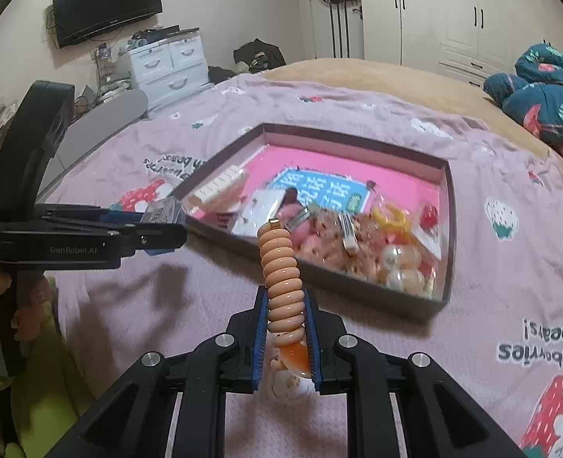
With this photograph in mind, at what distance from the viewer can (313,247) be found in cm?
21.1

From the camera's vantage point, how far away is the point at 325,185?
29.6 cm

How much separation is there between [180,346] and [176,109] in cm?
68.0

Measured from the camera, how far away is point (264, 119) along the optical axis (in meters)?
0.459

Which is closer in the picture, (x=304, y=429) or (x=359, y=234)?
(x=304, y=429)

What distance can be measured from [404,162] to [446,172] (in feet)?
0.211

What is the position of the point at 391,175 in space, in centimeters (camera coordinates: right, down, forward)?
(15.4, -7.6, 30.9)

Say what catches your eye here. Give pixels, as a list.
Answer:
- wall television (107, 3)
- orange spiral hair tie (281, 274)

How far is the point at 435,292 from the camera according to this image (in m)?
0.173

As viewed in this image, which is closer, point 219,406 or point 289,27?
point 219,406

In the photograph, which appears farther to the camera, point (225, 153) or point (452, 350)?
point (225, 153)

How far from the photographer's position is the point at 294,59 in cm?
260.9

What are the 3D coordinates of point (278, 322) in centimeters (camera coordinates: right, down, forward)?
(-0.1, 4.2, 10.2)

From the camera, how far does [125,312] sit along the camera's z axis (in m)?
0.196

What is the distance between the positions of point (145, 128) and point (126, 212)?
0.500 meters

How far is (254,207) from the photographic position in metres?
0.254

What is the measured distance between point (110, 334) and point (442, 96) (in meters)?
1.094

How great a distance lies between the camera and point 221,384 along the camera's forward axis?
6.1cm
